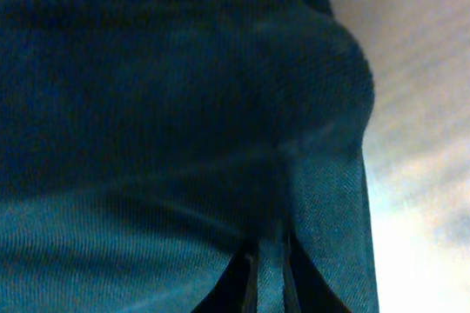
**Tell me the gap between the fingertips and the cloth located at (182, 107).**
around 6cm

